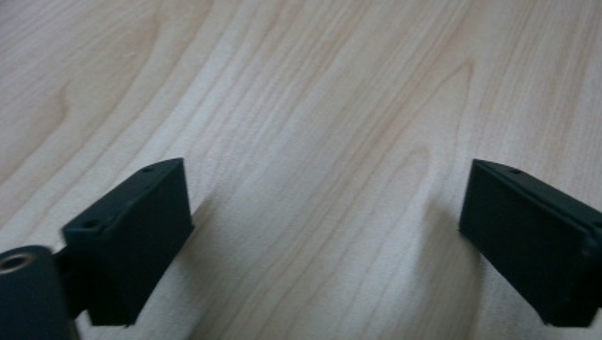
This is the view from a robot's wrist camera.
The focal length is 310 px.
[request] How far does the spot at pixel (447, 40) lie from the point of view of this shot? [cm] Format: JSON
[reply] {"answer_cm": 13}
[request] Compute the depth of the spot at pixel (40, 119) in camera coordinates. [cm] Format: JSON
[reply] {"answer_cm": 11}
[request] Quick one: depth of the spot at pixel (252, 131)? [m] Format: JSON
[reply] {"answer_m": 0.11}
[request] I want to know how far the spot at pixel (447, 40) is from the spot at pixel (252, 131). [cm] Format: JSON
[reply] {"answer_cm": 9}
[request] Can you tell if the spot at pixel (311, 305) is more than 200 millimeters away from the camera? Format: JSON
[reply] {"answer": false}
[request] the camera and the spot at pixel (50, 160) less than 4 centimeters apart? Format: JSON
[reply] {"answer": false}
